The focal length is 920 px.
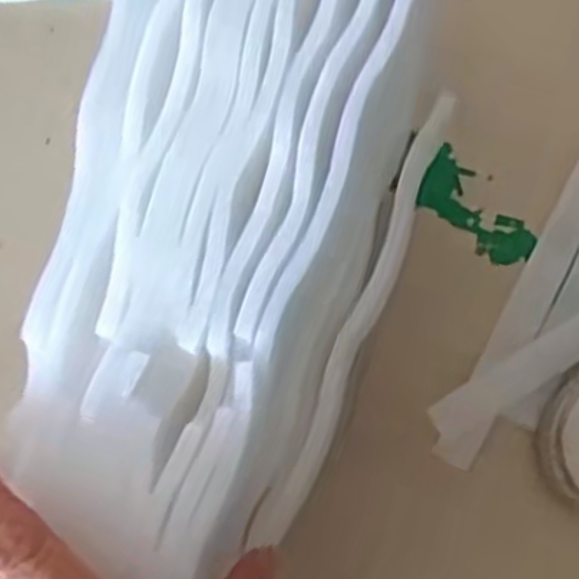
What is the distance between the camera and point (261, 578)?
28.5 centimetres

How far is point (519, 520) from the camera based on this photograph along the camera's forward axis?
479mm

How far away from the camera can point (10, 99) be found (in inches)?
20.65

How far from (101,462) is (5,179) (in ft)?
0.981

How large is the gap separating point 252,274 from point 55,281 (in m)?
0.060

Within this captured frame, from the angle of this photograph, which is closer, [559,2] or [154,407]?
[154,407]

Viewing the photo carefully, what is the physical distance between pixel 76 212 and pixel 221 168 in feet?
0.154

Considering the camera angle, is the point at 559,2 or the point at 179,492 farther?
the point at 559,2

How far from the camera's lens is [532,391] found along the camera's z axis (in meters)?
0.459

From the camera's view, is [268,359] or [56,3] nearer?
[268,359]

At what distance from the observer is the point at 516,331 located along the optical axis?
0.465 metres

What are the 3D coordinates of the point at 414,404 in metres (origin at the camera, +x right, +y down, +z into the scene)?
(0.067, 0.061, 0.495)

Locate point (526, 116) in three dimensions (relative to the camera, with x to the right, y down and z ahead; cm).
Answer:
(13.1, -9.5, 49.9)

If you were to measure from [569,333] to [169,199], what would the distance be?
260 mm

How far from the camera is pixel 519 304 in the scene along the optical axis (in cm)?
46.7

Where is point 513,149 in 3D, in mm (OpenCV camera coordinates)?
(122, -76, 494)

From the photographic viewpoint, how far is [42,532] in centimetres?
25.3

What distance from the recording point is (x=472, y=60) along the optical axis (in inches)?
19.61

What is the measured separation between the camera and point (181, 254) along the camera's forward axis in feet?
0.906

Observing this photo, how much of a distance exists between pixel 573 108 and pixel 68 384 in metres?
0.343

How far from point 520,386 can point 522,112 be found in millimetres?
151
